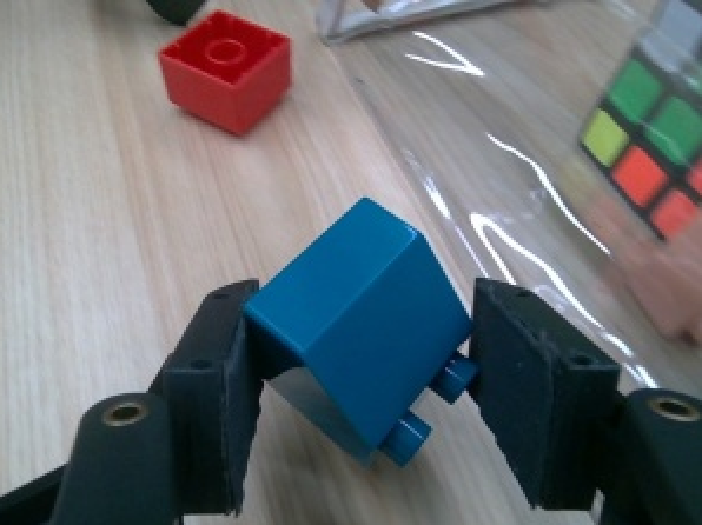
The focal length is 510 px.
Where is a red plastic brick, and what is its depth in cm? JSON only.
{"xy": [227, 62], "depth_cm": 16.4}
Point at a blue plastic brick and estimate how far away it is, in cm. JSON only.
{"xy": [359, 319], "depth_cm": 8.1}
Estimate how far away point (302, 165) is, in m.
0.170
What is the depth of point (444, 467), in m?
0.120
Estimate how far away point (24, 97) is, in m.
0.184
